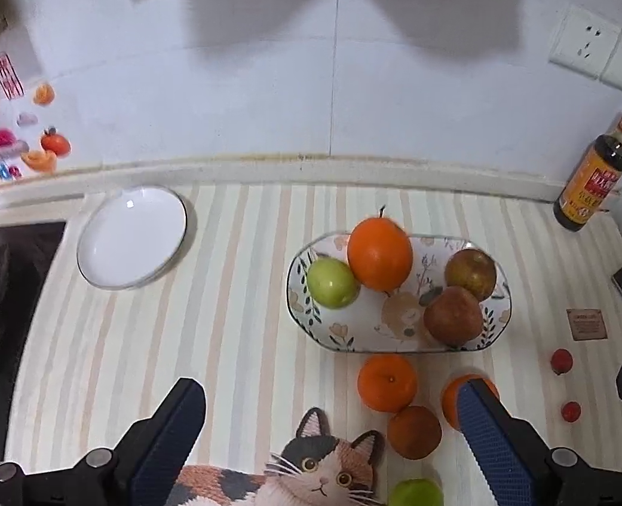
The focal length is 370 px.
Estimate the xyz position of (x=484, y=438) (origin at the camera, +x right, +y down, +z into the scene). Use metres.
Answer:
(0.049, 0.052, 0.087)

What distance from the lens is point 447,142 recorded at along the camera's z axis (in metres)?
0.483

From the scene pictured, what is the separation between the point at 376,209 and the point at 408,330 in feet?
0.628

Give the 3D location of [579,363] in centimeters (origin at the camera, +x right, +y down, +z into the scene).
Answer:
(36.2, 14.3, 38.1)

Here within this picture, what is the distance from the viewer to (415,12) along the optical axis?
1.070 ft

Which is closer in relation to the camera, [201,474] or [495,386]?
[201,474]

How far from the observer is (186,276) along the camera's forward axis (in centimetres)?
46.5

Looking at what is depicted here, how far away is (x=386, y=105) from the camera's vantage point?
1.446 ft

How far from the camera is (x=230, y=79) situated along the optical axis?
1.358 feet

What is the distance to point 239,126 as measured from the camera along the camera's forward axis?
0.477 m

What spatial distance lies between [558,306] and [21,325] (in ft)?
2.595

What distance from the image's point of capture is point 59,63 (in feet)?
1.172

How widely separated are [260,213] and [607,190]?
0.528 m

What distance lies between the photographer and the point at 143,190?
0.516m

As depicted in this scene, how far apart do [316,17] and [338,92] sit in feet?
0.351

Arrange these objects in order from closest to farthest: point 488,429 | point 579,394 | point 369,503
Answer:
1. point 488,429
2. point 369,503
3. point 579,394

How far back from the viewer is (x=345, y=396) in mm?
376

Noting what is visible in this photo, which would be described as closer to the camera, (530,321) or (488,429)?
(488,429)

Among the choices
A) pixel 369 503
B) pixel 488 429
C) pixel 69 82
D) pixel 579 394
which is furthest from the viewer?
pixel 69 82

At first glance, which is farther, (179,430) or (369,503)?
(369,503)

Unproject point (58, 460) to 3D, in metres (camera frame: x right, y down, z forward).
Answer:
(-0.319, 0.247, 0.318)

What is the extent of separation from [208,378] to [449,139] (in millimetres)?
445

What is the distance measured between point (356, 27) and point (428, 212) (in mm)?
285
